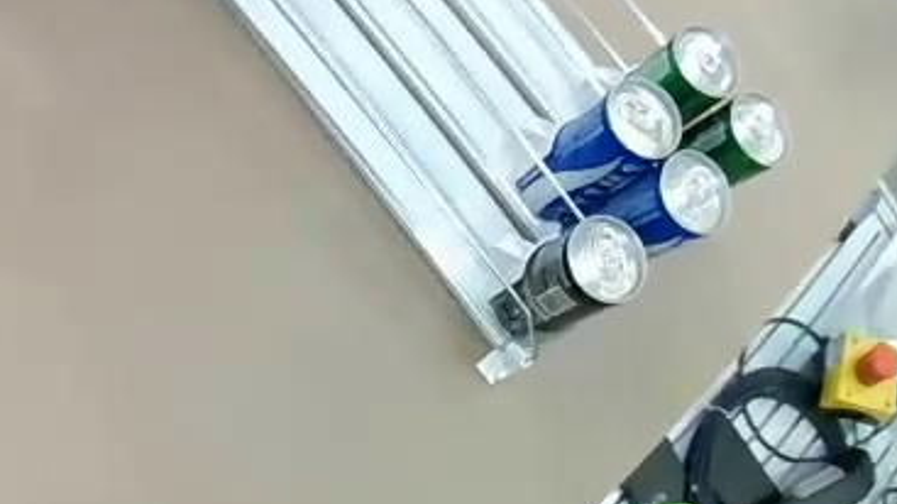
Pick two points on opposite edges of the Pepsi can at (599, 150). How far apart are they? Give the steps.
True size ≈ 5.1 cm
Edges: (574, 117), (624, 184)
Size in pixels = √((624 − 574)² + (184 − 117)²) = 84 px
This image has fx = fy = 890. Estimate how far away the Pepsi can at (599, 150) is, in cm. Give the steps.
Depth = focal length × true size / size in pixels = 890 × 5.1 / 84 = 54.0 cm
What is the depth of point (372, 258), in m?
0.587
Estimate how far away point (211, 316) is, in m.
0.555
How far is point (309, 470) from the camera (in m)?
0.548
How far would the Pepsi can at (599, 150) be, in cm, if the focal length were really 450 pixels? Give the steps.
Depth = focal length × true size / size in pixels = 450 × 5.1 / 84 = 27.3 cm
